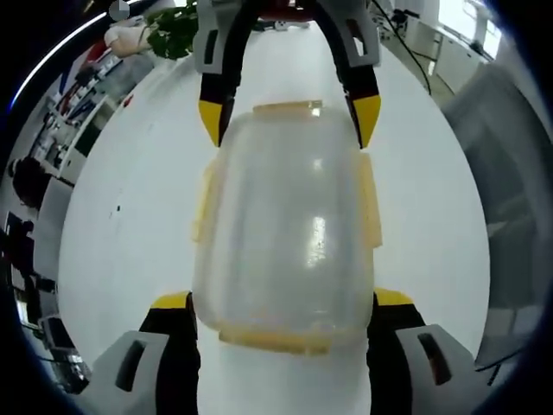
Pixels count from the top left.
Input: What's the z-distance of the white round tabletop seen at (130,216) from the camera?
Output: 22.6cm, roughly.
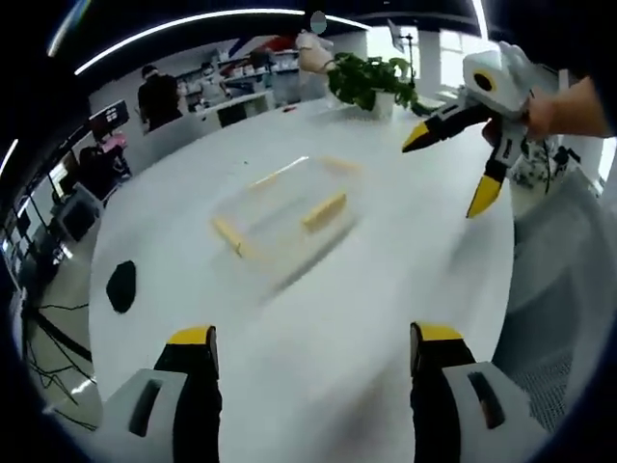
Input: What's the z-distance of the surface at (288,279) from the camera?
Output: 23.0cm, roughly.
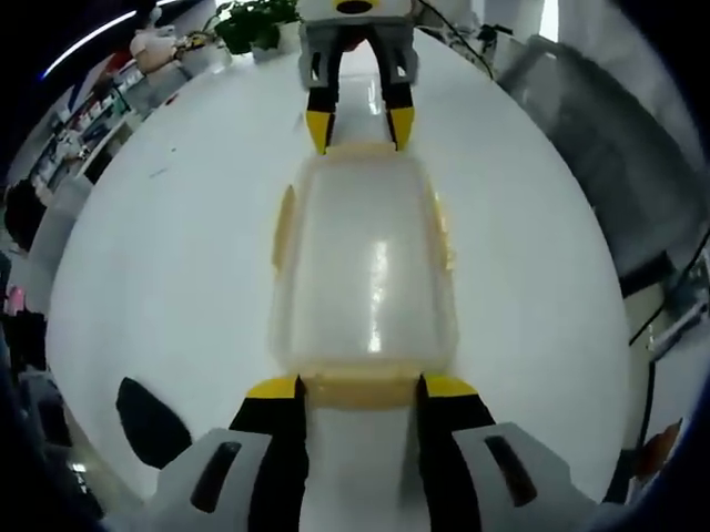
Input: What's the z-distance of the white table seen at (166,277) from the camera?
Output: 16.1cm, roughly.
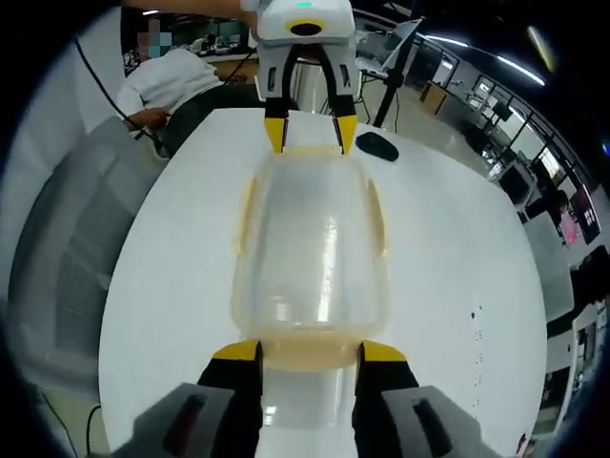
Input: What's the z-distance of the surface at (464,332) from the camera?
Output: 23.1cm, roughly.
